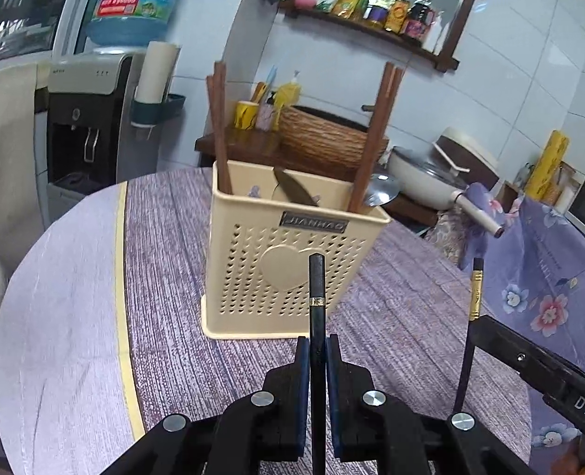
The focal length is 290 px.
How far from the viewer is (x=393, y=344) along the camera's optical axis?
1.032ft

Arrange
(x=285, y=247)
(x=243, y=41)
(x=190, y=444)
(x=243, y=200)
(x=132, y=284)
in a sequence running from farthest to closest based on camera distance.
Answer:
(x=243, y=41) → (x=132, y=284) → (x=285, y=247) → (x=243, y=200) → (x=190, y=444)

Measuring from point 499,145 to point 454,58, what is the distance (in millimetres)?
467

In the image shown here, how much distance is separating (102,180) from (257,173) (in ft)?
2.252

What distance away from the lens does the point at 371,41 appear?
947 mm

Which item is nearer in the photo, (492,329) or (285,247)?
(492,329)

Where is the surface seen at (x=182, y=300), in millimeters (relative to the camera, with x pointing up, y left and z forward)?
(-65, 120, 287)

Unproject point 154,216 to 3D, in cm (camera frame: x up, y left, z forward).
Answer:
(3.5, 20.7, 39.3)

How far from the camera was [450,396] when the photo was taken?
0.257m

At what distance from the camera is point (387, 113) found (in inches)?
8.18

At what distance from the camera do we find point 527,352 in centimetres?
10.5

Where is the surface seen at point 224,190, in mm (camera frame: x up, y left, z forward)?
(37, 53, 218)

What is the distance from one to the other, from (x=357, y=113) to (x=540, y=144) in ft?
3.138

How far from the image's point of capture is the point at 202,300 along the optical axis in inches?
11.58

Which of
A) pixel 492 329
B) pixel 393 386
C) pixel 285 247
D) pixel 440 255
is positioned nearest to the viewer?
pixel 492 329

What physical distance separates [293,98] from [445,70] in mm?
651

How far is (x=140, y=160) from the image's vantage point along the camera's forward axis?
789 mm

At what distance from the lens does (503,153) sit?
1.052 metres

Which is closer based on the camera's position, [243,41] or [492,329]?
[492,329]

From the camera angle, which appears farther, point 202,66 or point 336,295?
point 202,66

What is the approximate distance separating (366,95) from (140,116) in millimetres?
868

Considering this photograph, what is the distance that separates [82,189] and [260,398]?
0.914 meters

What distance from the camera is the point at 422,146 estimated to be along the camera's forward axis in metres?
1.126
